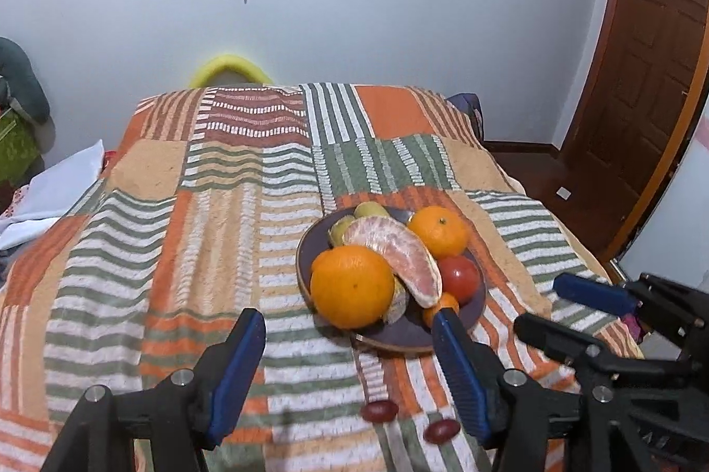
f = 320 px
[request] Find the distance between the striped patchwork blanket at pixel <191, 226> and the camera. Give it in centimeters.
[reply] 32.2 cm.
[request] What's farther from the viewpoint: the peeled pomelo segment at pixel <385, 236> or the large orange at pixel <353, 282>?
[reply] The peeled pomelo segment.
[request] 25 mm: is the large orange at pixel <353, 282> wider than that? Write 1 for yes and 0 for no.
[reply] 1
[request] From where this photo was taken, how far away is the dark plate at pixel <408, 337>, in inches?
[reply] 10.1 in.
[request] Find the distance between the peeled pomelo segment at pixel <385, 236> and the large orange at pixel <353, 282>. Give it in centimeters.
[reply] 7.2 cm.
